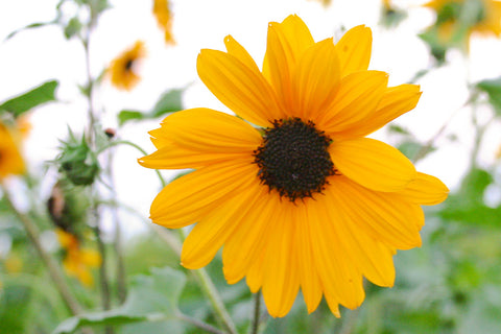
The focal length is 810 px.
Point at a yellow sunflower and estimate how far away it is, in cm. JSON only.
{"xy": [293, 170], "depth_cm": 26.7}
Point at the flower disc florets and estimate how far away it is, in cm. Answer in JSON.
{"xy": [294, 159], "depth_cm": 26.6}
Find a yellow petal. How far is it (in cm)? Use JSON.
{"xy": [201, 140], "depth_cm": 24.0}
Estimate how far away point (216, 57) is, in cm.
23.2
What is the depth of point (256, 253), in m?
0.253
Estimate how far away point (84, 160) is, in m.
0.268
